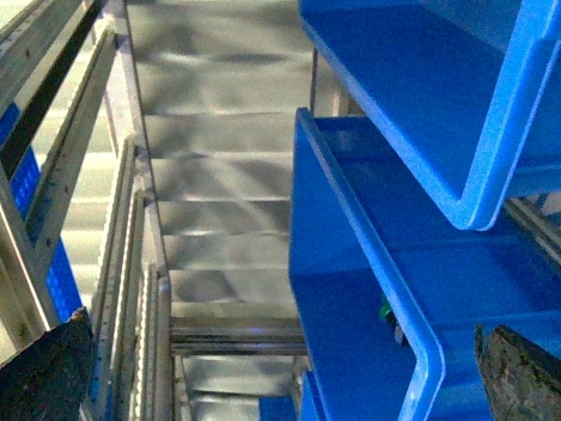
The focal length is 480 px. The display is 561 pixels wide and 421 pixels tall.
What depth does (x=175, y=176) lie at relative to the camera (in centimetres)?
139.7

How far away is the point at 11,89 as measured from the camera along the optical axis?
0.44m

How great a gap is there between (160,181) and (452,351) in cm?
115.4

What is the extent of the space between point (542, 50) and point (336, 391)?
1.894 feet

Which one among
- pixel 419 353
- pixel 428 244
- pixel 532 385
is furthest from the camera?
pixel 428 244

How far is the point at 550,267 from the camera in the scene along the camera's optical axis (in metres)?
0.45

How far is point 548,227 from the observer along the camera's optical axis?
0.46 meters

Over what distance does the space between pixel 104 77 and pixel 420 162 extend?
0.77 metres

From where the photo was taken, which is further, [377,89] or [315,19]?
[315,19]

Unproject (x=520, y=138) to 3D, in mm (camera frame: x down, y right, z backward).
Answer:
(-37, 124, -257)

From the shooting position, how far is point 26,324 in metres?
0.38

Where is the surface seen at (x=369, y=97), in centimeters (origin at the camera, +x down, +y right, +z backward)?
(-9.8, 7.6, -42.7)

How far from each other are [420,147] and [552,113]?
100mm

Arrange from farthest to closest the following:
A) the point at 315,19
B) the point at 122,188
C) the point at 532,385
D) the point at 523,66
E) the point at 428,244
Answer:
the point at 122,188
the point at 315,19
the point at 428,244
the point at 523,66
the point at 532,385

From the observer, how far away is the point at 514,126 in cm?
25.4

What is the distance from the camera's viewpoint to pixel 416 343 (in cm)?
37.5

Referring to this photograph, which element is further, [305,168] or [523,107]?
[305,168]

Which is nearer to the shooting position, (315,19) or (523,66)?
(523,66)

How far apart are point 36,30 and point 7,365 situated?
0.57 meters

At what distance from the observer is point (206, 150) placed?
1363 mm

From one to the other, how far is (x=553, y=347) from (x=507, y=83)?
247mm

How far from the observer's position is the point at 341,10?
0.66 meters

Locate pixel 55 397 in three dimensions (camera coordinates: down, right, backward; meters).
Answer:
(0.032, -0.039, -0.078)
